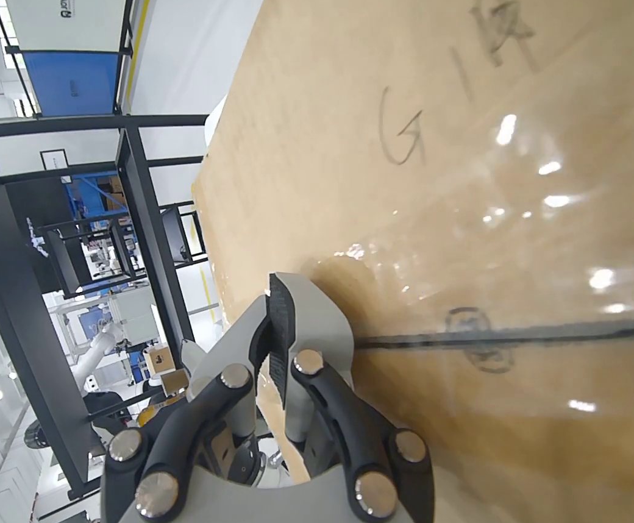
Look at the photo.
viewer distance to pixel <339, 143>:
3.5 inches
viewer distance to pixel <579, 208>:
2.0 inches
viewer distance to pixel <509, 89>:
2.2 inches
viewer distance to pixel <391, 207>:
3.2 inches
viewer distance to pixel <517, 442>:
2.7 inches
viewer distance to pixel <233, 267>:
7.3 inches
